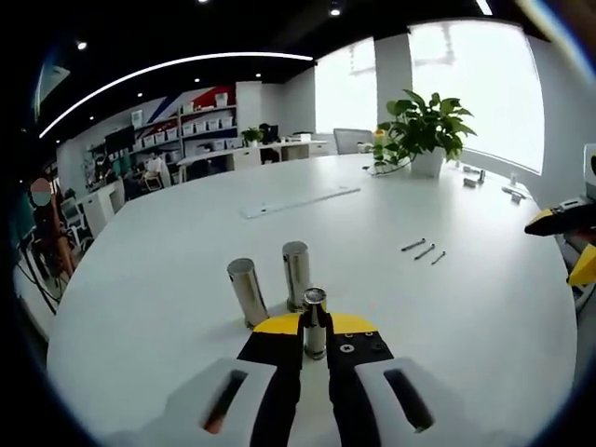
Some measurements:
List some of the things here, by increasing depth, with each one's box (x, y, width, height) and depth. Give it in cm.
1. small metal part: [340, 344, 15, 9]; 6.9 cm
2. green potted plant: [379, 89, 97, 89]; 55.9 cm
3. gray office chair: [333, 129, 41, 26]; 153.9 cm
4. green potted plant: [241, 128, 23, 19]; 296.0 cm
5. white storage bin: [155, 131, 11, 13]; 341.8 cm
6. white storage bin: [183, 123, 12, 13]; 370.1 cm
7. white storage bin: [195, 120, 12, 13]; 385.6 cm
8. white storage bin: [215, 93, 13, 14]; 392.3 cm
9. white storage bin: [208, 118, 12, 13]; 401.8 cm
10. white storage bin: [221, 116, 13, 13]; 420.8 cm
11. white storage bin: [213, 140, 12, 11]; 430.9 cm

